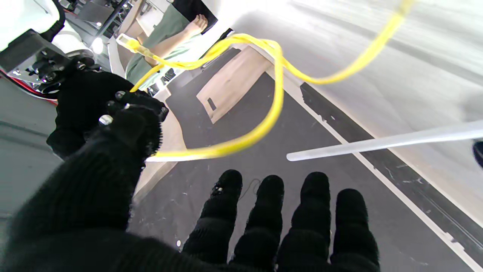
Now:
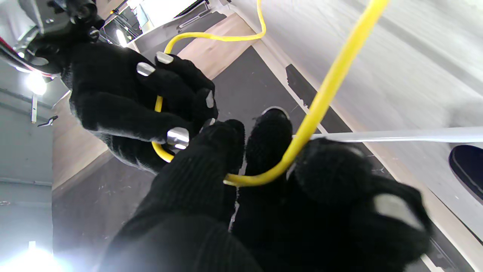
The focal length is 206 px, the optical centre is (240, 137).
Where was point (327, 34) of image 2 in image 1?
[324, 51]
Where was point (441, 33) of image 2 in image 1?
[419, 32]
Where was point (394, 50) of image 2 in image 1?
[385, 55]
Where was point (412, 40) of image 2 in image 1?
[397, 44]
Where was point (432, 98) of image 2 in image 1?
[437, 96]
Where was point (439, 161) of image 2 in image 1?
[472, 161]
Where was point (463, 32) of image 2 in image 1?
[438, 28]
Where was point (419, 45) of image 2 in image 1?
[404, 47]
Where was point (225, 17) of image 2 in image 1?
[239, 51]
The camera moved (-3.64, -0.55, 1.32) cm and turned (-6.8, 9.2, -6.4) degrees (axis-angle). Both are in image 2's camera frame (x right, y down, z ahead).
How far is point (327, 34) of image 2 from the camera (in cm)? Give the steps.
In image 1: (324, 51)
Lens distortion: small
With the camera's turn undone = (324, 51) rotated by (6.8, -9.2, 6.4) degrees = (301, 35)
Disparity in x = 301 - 327 = -26 px
Pixels from centre = 301 - 240 = 61 px
Depth = (focal length · move right - pixels from centre · move ahead) / disparity = (206 · (-3.64) - 61 · 1.32) / (-26) = (-749.84 - 80.52) / (-26) = -830.36 / (-26) = 31.9 cm
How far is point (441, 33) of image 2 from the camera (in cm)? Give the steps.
In image 1: (419, 32)
Lens distortion: small
With the camera's turn undone = (419, 32) rotated by (6.8, -9.2, 6.4) degrees = (387, 33)
Disparity in x = 387 - 441 = -54 px
Pixels from centre = 387 - 240 = 147 px
Depth = (focal length · move right - pixels from centre · move ahead) / disparity = (206 · (-3.64) - 147 · 1.32) / (-54) = (-749.84 - 194.04) / (-54) = -943.88 / (-54) = 17.5 cm
